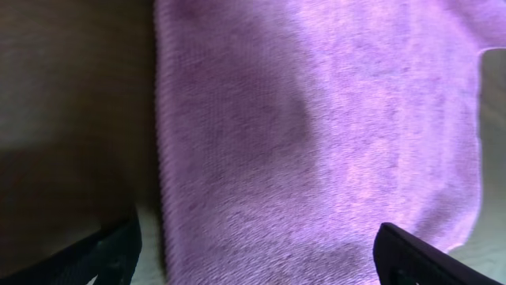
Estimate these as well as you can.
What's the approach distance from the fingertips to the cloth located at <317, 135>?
5.9 cm

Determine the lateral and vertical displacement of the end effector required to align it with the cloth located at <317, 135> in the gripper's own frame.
Right 3.5 cm and up 1.3 cm

